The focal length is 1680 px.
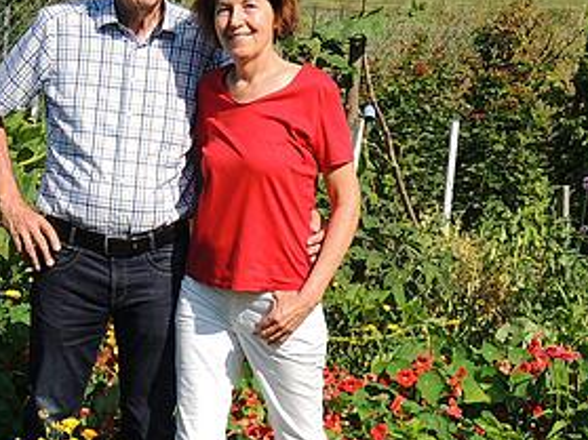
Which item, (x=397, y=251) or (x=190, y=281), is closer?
(x=190, y=281)

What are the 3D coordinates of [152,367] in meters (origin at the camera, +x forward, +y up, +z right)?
(3.88, -0.34, -0.33)

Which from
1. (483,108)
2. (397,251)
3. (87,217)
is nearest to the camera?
(87,217)

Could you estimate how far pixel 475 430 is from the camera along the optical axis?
4.20m

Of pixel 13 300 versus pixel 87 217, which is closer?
pixel 87 217

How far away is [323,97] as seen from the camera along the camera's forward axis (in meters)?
3.73

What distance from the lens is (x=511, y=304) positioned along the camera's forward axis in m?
6.39

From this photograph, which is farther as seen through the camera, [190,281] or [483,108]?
[483,108]

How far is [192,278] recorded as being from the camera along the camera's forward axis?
3.76m

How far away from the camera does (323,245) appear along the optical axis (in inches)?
147

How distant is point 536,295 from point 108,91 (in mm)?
2891

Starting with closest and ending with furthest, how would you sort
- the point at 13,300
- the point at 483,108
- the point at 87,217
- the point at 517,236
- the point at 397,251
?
the point at 87,217, the point at 13,300, the point at 397,251, the point at 517,236, the point at 483,108

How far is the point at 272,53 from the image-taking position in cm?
375

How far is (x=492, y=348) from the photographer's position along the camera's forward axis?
15.2 ft

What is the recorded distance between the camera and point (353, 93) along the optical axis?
6.71 metres

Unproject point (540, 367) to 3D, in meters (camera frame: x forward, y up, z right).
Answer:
(4.29, -0.37, 0.61)

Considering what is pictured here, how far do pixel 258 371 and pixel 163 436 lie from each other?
0.29 meters

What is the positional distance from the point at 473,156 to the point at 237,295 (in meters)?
5.49

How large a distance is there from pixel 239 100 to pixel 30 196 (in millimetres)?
1579

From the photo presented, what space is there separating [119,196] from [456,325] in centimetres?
206

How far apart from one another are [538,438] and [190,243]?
1118 mm

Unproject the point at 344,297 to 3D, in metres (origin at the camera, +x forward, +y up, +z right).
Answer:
(5.30, -0.24, 0.16)

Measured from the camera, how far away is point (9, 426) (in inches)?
166
